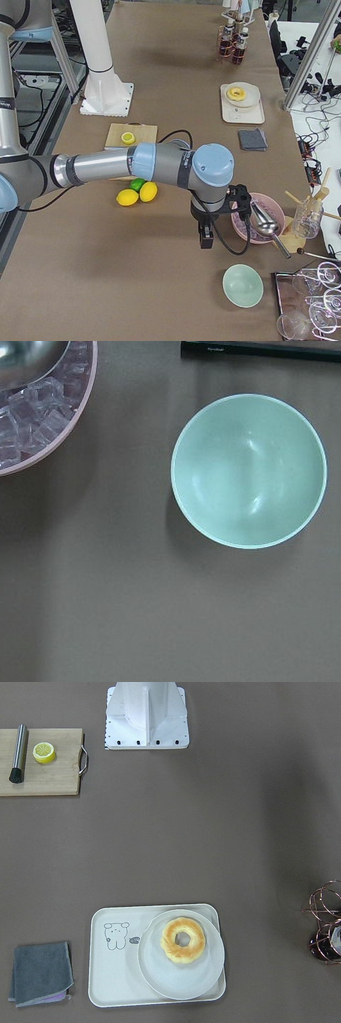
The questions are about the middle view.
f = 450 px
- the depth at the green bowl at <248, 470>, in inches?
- 17.4 inches
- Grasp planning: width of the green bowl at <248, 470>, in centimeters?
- 13.5 centimeters
